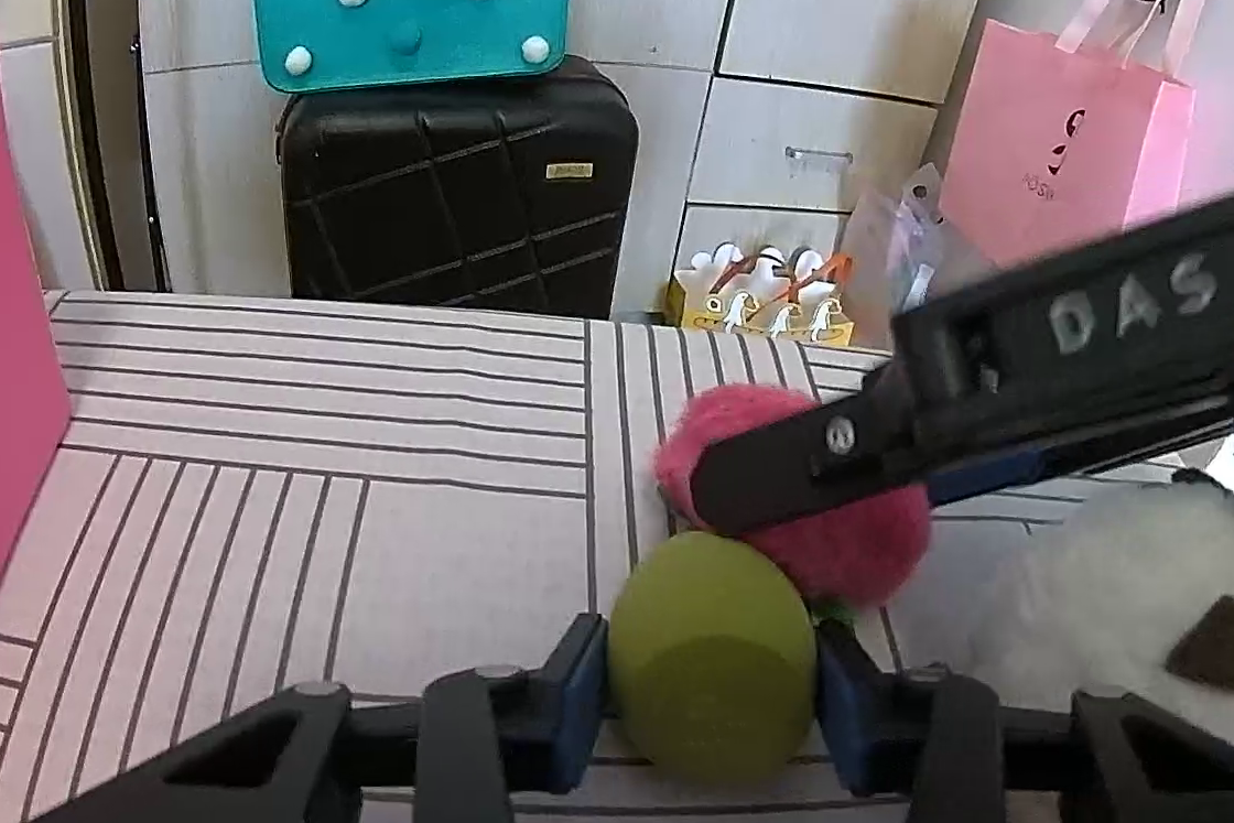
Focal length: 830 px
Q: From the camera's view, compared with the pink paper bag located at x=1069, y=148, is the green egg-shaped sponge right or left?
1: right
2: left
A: 2
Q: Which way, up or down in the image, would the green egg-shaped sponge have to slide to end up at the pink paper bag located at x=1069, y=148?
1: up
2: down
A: 1
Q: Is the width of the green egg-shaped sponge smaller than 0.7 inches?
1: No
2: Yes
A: 1
